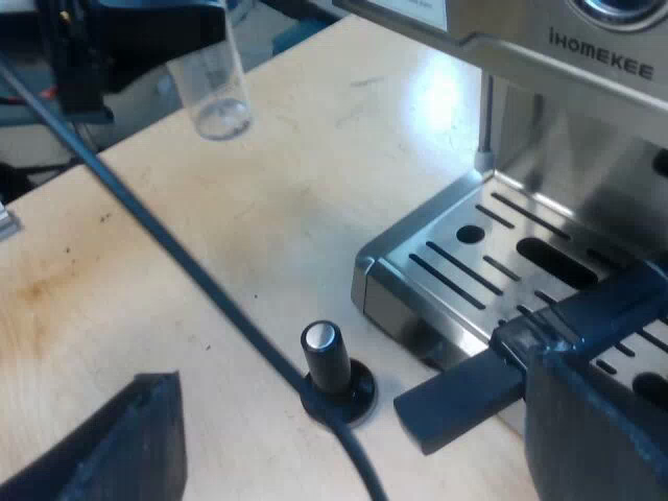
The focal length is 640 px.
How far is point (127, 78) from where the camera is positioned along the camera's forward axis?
0.336m

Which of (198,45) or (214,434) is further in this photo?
(214,434)

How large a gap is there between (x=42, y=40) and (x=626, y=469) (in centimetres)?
32.5

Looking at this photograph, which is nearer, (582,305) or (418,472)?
(582,305)

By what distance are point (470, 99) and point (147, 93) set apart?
5.576ft

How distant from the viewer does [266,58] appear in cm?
210.2

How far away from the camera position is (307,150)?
24.15 inches

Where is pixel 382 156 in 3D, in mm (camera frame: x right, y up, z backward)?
(36, 98, -588)

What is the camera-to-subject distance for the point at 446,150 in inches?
22.77

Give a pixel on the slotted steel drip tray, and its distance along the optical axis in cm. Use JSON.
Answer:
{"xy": [501, 261], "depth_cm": 40.8}

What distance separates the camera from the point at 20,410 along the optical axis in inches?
18.23

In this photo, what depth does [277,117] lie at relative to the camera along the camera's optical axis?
0.659 meters

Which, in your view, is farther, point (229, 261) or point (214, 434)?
point (229, 261)

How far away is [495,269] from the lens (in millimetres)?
405

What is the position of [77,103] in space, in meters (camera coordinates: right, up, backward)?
(-0.124, 0.075, -0.302)

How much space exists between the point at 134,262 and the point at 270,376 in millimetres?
183

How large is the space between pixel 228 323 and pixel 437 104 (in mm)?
304

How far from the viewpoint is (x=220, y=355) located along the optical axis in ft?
1.527
